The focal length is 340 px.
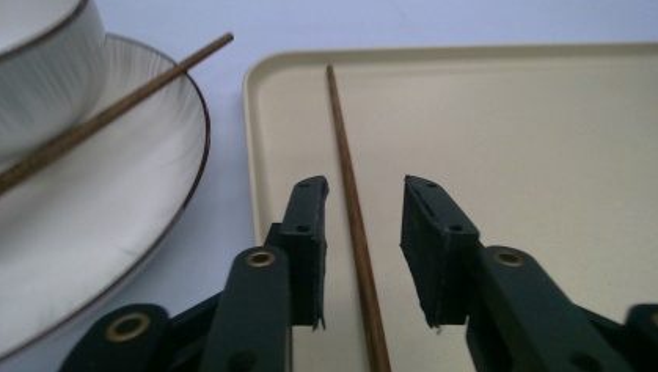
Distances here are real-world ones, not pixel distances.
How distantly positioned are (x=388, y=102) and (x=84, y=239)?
0.571 feet

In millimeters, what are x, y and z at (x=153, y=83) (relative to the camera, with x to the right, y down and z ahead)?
(-81, -47, 155)

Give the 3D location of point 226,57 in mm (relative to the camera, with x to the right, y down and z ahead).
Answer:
(-70, -88, 230)

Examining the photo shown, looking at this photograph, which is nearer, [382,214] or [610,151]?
[382,214]

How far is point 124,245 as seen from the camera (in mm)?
136

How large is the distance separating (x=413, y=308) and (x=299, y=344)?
0.048 metres

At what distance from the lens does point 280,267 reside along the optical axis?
2.63 inches

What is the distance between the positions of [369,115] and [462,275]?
0.473ft

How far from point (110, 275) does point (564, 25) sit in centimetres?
39.8

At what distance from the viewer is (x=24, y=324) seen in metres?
0.116

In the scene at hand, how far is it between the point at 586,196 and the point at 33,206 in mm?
269

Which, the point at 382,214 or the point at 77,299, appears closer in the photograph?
the point at 77,299

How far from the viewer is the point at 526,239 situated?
0.531 feet

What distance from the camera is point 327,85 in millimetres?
218

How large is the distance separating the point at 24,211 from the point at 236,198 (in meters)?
0.088

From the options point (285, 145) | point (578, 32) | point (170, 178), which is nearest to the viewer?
point (170, 178)

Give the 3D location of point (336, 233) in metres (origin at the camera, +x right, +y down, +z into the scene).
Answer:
(0.004, 0.021, 0.154)

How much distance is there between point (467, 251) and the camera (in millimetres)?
73

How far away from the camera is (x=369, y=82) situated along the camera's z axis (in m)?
0.225

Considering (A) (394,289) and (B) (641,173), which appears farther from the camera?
(B) (641,173)

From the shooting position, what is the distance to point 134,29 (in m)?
0.239

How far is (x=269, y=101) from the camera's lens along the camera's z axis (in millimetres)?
203

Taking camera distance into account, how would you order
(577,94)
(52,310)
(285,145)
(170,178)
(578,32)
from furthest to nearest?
(578,32) → (577,94) → (285,145) → (170,178) → (52,310)
